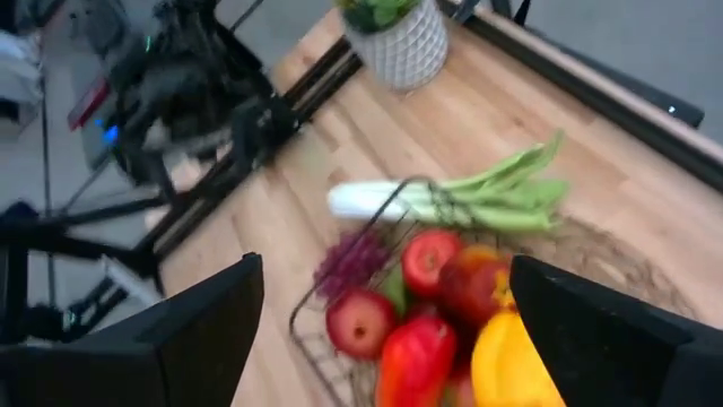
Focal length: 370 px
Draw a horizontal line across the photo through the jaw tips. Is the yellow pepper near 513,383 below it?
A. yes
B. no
A.

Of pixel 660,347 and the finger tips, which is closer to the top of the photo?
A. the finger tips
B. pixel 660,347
A.

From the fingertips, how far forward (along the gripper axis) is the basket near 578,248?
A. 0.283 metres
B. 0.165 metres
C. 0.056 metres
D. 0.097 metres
A.

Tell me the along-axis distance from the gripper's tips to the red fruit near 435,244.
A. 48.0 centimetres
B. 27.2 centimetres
B.

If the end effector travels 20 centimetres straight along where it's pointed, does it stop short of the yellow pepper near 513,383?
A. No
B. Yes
A.

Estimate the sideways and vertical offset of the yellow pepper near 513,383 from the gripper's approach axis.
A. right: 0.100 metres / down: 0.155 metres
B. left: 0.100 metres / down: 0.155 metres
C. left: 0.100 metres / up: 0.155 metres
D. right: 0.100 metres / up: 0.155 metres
A.

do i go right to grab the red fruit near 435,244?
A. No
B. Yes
B.

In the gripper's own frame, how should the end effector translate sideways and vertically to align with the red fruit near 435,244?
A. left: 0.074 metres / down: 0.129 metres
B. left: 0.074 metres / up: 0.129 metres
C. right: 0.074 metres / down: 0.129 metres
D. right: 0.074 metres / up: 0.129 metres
C.

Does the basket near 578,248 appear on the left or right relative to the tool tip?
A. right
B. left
A.

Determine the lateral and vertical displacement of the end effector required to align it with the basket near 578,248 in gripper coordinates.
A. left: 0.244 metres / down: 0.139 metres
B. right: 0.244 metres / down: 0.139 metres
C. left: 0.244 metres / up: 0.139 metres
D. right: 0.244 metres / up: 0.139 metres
B.

